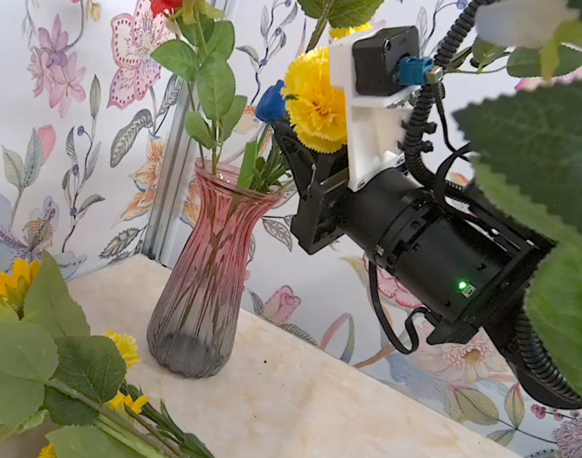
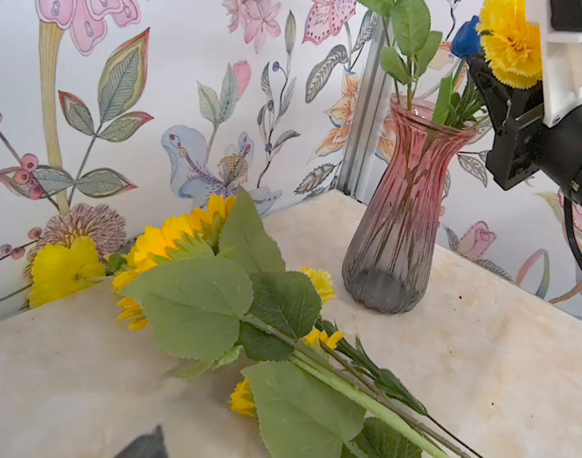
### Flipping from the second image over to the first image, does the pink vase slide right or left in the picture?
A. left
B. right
A. left

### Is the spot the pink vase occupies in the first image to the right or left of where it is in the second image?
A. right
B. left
B. left

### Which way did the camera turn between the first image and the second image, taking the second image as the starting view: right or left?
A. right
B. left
A. right

